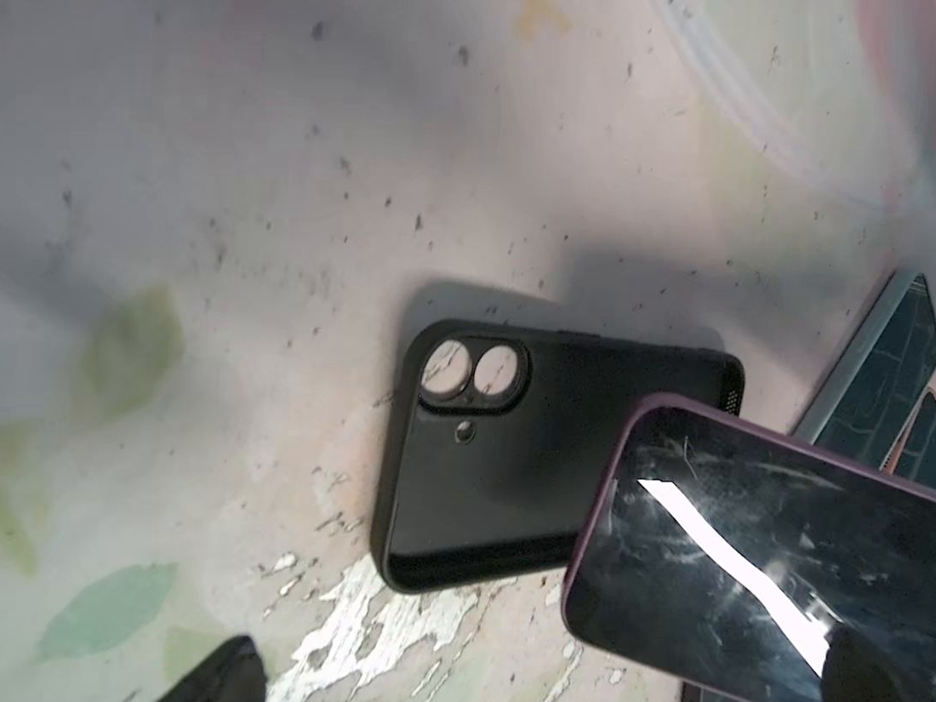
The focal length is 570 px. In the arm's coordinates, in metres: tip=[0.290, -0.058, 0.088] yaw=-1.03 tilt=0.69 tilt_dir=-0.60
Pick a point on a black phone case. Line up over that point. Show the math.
Black phone case: at (484, 504)
Where the gripper would land: (360, 480)
Error right in the picture ≈ 0.037 m
Error up in the picture ≈ -0.018 m
Picture right, in the arm's axes = (cos(yaw), sin(yaw)) = (cos(-1.03), sin(-1.03)) = (0.515, -0.857)
Picture up, in the arm's axes = (-sin(yaw), cos(yaw)) = (0.857, 0.515)
Move = error right × picture right + error up × picture up = 0.037 × (0.515, -0.857) + (-0.018) × (0.857, 0.515) = (0.004, -0.041) m
Goal = tip + move = (0.290, -0.058) + (0.004, -0.041) = (0.294, -0.099) m
Length of the move = √(0.004² + (-0.041)²) = 0.041 m
Lined up already (within 0.02 m)? 0.041 ≥ 0.02, so no
